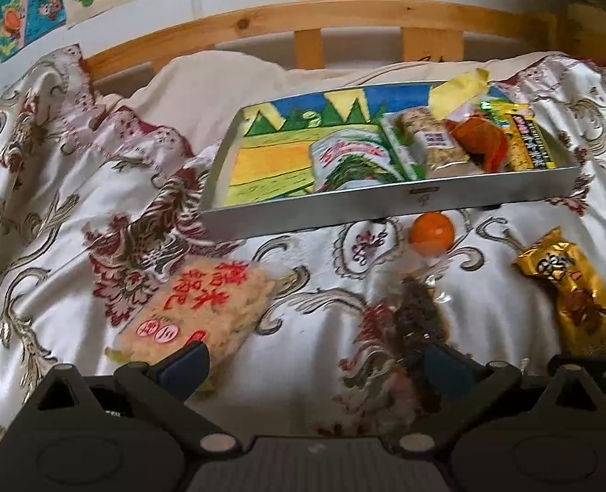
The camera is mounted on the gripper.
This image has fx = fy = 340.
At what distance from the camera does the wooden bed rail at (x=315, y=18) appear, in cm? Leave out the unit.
48.3

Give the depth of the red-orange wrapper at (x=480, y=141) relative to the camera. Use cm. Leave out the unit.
28.7

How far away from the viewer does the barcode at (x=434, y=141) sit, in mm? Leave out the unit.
295

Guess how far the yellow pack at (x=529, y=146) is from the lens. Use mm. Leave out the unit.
265

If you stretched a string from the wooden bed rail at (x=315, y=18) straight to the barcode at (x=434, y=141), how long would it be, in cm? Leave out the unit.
36.0

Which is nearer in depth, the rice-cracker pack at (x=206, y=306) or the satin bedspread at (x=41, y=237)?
rice-cracker pack

